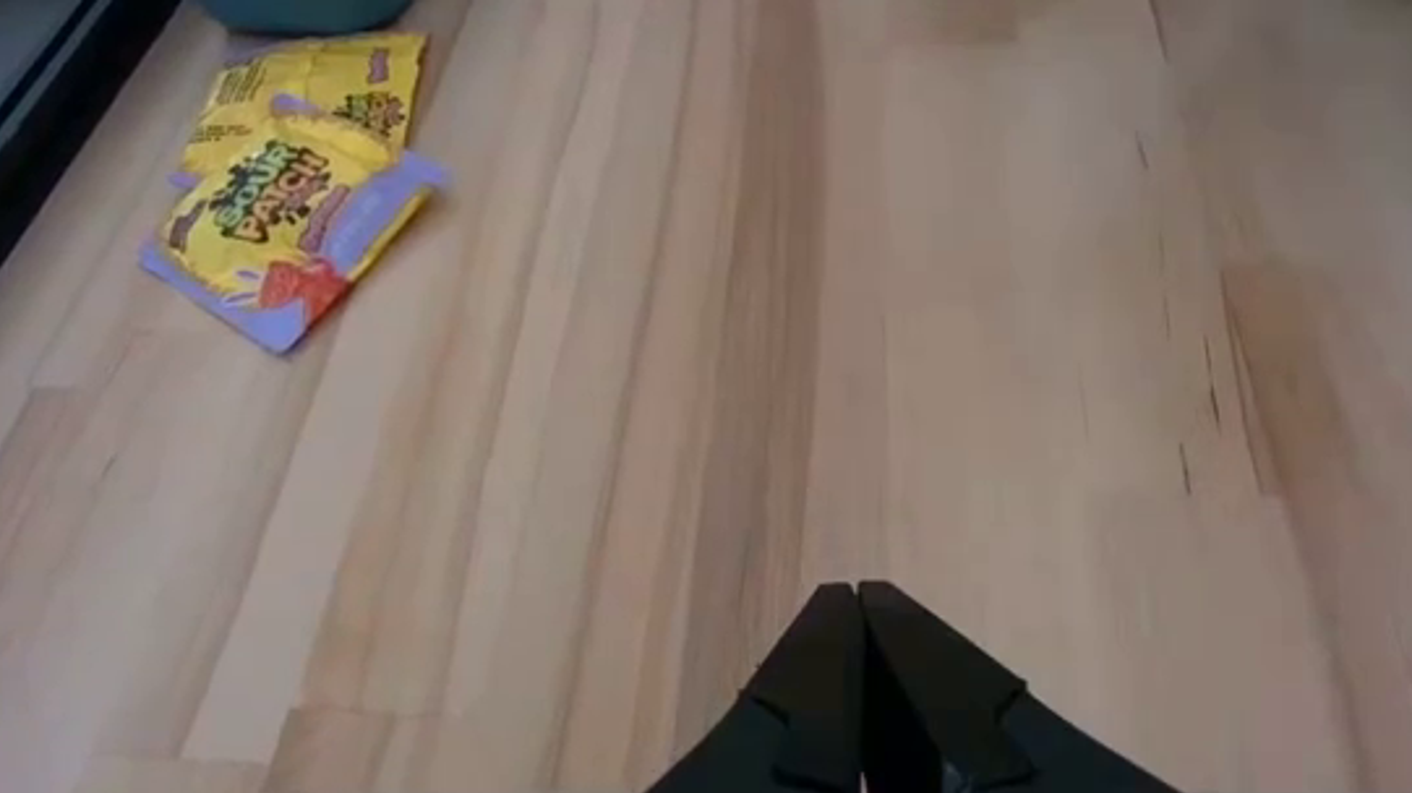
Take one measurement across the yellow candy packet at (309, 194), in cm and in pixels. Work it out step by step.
Actual span ≈ 7.8 cm
Edge pixels: (206, 309), (367, 131)
Span in pixels = √((367 − 206)² + (309 − 131)²) = 240 px
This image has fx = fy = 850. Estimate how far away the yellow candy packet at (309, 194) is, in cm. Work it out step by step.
Depth = focal length × actual span ÷ span in pixels = 850 × 7.8 ÷ 240 = 27.6 cm
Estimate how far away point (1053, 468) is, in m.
0.209
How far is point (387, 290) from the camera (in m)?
0.259
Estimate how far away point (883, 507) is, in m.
0.207
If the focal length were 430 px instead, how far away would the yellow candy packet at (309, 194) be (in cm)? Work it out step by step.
Depth = focal length × actual span ÷ span in pixels = 430 × 7.8 ÷ 240 = 14.0 cm
